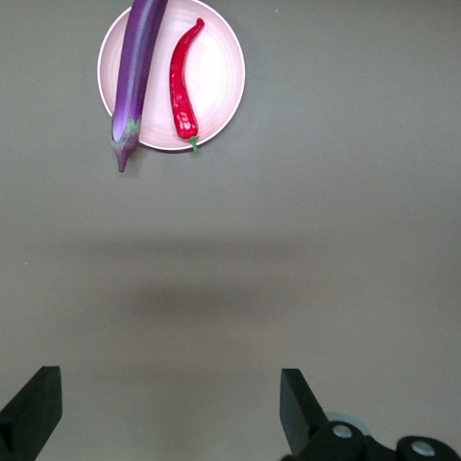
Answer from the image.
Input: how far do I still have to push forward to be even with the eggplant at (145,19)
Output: 32.5cm
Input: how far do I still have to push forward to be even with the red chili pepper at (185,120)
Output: 35.9cm
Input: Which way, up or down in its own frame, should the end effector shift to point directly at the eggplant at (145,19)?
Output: Up
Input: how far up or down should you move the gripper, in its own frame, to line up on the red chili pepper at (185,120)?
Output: Up 18.7cm
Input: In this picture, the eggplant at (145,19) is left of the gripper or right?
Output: Left
